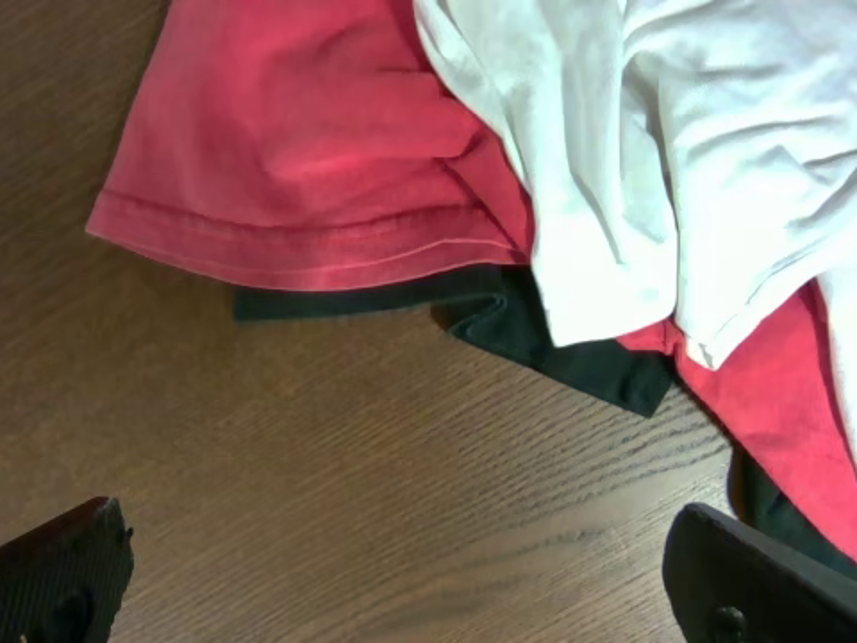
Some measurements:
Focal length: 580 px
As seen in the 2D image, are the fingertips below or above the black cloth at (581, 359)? below
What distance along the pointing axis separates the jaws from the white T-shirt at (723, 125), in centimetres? 11.0 cm
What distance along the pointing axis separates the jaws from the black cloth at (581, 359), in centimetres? 10.6 cm
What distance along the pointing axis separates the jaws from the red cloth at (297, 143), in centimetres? 12.6 cm
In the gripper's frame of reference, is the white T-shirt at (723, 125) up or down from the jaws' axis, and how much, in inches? up: 2.1 in
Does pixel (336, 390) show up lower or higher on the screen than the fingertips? higher
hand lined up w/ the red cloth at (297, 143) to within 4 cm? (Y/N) N
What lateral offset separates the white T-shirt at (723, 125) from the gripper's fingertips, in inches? right: 3.8 in
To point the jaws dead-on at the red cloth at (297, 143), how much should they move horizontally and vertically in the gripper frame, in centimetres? left: 3.4 cm; up: 4.4 cm
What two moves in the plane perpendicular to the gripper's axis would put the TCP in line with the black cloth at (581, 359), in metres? right: 0.063 m; down: 0.025 m
